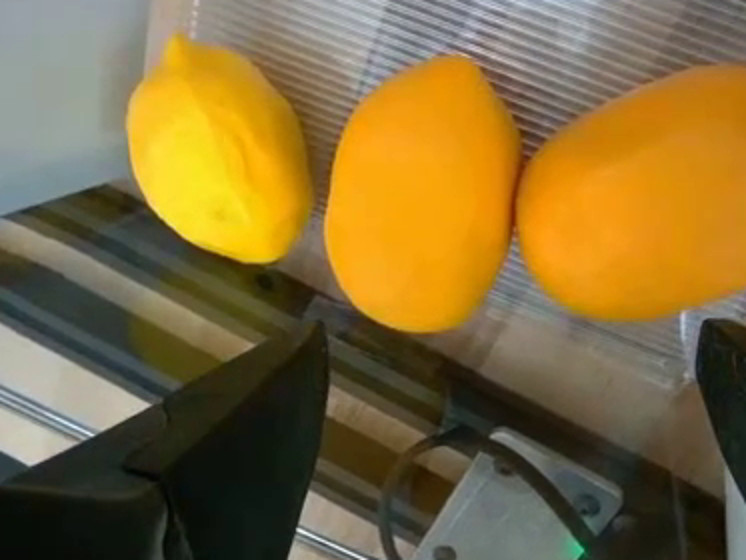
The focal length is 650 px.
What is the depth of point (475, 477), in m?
0.229
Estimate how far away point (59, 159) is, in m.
0.191
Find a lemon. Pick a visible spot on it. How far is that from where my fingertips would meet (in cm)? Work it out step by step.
Where the fingertips would meet: pixel (514, 354), depth ≈ 11.0 cm
Lemon: pixel (219, 151), depth ≈ 18.0 cm
Ahead = object depth − fingertip depth = 18.0 − 11.0 = 7.0 cm
Right of the fingertips ≈ -7.6 cm
Down from the fingertips ≈ -4.4 cm
Straight-line distance = √(ahead² + right² + down²) = √(7.0² + (-7.6)² + (-4.4)²) = 11.2 cm
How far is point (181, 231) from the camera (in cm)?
19.7
